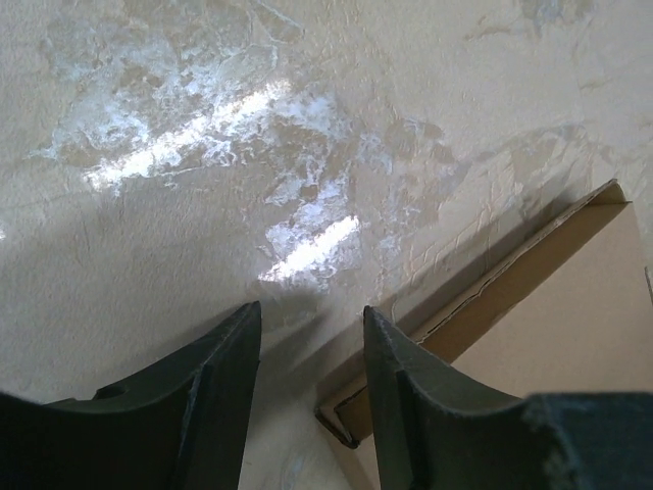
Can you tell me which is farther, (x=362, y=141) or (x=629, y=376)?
(x=629, y=376)

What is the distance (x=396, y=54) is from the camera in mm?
176

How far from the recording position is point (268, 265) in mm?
154

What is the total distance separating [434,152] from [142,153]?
0.126m

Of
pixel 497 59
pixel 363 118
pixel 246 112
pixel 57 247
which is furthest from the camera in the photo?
pixel 497 59

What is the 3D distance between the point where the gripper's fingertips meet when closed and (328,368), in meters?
0.033

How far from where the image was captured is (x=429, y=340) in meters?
0.174

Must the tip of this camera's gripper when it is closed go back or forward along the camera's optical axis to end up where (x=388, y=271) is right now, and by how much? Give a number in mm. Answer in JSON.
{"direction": "forward", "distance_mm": 32}

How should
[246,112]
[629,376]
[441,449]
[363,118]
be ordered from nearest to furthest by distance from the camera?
[441,449] → [246,112] → [363,118] → [629,376]

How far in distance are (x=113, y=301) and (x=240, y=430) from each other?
0.060m

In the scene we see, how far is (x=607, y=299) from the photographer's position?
0.212m

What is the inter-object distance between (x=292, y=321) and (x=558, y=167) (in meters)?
0.184

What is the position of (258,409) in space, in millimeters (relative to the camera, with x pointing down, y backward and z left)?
(63, -155, 29)

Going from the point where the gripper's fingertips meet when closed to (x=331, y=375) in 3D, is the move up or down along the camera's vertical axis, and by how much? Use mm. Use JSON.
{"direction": "down", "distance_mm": 30}

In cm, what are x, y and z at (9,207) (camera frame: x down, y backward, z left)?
(-1.2, -11.6, 9.5)

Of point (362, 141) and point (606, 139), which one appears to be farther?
point (606, 139)

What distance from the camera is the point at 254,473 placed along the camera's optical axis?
0.510ft

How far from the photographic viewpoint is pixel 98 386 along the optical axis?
12.9 cm

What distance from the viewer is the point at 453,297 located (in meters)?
0.199

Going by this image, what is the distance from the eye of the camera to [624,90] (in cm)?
26.1

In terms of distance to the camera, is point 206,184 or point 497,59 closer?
point 206,184

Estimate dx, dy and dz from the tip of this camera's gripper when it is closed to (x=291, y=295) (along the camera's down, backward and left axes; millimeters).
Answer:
(-6, -11, 8)

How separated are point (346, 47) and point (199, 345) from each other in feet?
0.432

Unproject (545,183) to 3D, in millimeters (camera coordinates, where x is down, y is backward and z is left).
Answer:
(-38, -228, -123)

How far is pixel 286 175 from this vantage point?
155mm

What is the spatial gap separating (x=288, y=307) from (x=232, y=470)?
6.6 centimetres

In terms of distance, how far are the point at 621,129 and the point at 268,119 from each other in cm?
24.6
